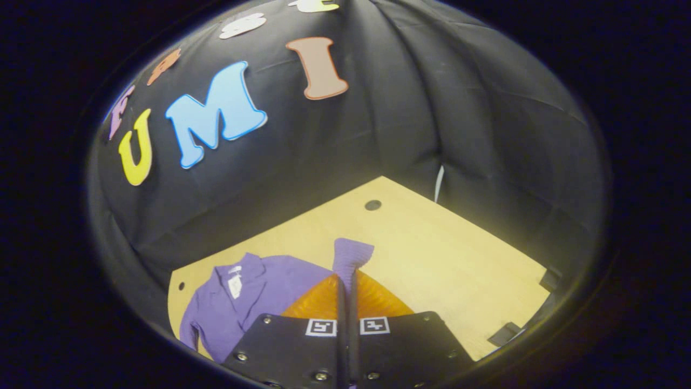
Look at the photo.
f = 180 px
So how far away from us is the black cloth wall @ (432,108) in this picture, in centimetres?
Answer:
I'd estimate 50.6 cm.
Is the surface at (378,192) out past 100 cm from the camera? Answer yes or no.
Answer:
No
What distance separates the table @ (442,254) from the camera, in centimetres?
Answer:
The depth is 31.3 cm.
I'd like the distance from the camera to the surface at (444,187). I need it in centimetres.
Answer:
Around 67.3 cm.
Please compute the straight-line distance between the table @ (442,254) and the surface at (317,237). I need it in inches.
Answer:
I get 12.9 in.
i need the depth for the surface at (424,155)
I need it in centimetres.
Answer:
Close to 61.3 cm.
